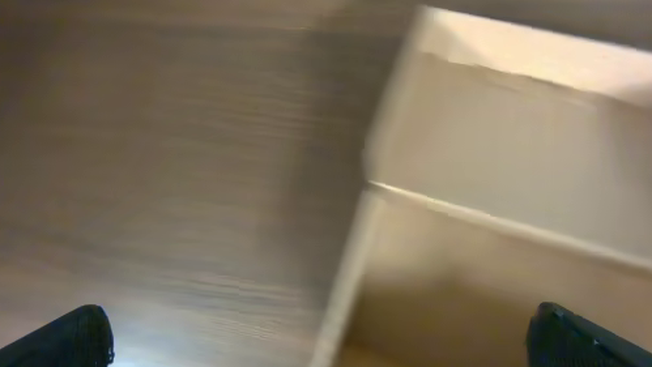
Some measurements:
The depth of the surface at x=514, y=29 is 31.0 centimetres.
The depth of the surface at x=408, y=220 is 37.3 centimetres.
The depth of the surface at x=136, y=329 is 41.3 centimetres.
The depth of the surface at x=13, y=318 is 44.2 centimetres.
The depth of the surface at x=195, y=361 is 40.0 centimetres.
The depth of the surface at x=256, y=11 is 41.5 centimetres.
